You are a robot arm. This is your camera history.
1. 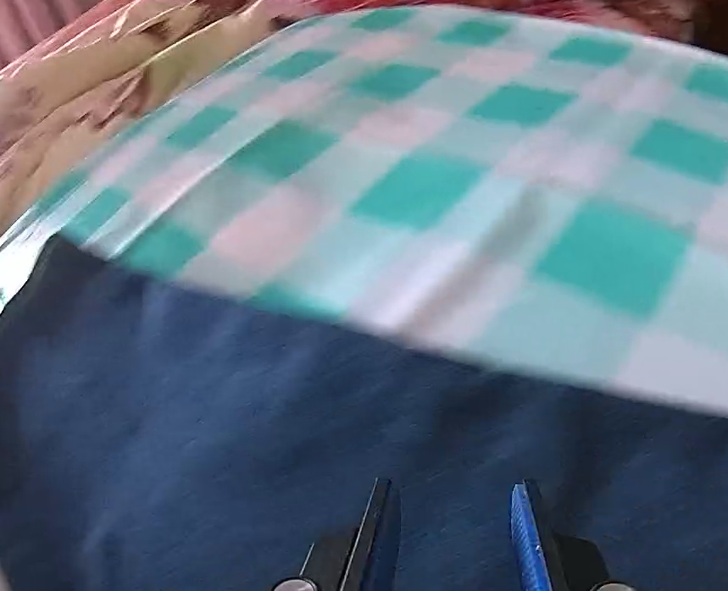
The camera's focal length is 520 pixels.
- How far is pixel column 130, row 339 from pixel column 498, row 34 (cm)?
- 38.6 centimetres
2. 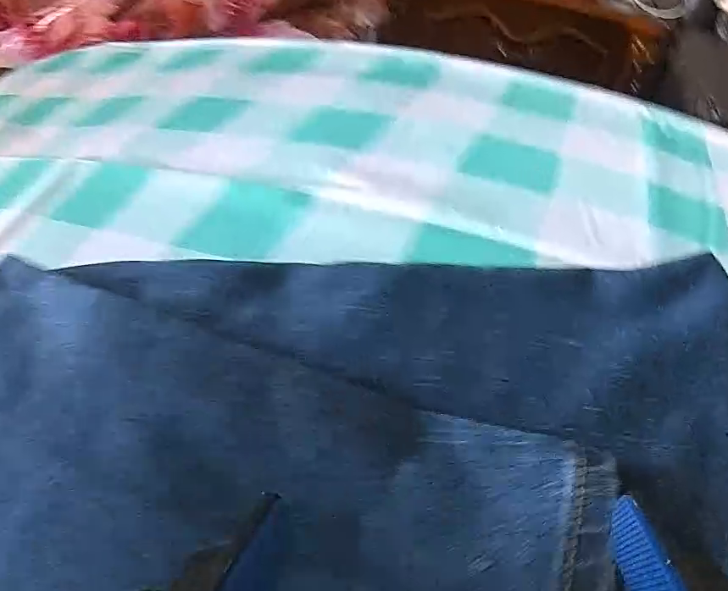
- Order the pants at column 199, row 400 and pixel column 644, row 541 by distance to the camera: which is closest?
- pixel column 644, row 541
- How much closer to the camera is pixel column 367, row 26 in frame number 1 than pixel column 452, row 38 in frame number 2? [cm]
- 45.8 centimetres
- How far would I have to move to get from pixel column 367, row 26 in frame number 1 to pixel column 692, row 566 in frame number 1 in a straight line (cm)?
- 52.7 centimetres
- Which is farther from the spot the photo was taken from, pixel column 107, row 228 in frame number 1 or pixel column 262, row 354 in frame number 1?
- pixel column 107, row 228 in frame number 1
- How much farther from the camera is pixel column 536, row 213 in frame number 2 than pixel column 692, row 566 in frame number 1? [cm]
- 15.2 centimetres
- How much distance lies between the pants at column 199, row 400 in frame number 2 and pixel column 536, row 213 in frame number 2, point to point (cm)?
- 19.1 centimetres
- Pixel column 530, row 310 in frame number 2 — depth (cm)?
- 18.8 centimetres
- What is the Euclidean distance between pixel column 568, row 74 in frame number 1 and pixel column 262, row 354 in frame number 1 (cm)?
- 29.5 centimetres
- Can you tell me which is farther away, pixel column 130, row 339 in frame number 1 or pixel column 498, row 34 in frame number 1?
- pixel column 498, row 34 in frame number 1
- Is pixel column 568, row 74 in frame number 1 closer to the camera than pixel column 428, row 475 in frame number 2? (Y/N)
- N
